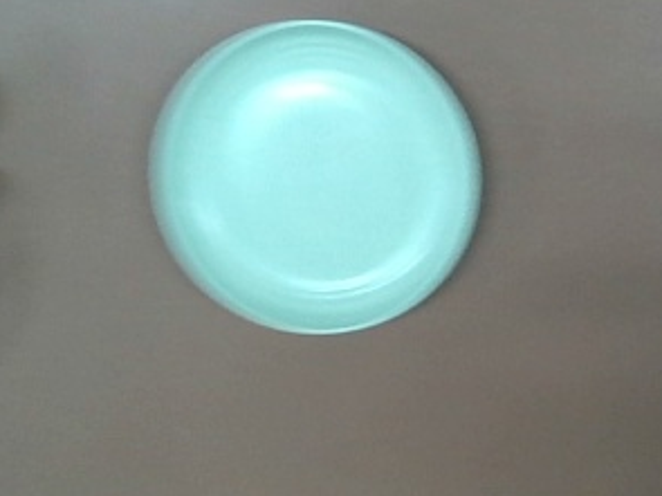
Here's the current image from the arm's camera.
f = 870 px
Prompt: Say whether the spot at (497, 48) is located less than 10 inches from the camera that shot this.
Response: no

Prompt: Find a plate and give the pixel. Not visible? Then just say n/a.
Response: (315, 173)

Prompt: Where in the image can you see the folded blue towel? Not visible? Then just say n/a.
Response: n/a

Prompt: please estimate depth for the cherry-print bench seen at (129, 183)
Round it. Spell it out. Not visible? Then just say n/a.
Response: n/a

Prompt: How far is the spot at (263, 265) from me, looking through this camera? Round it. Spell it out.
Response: twenty-three inches

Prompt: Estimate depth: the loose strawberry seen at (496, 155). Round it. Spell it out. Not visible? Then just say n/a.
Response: n/a

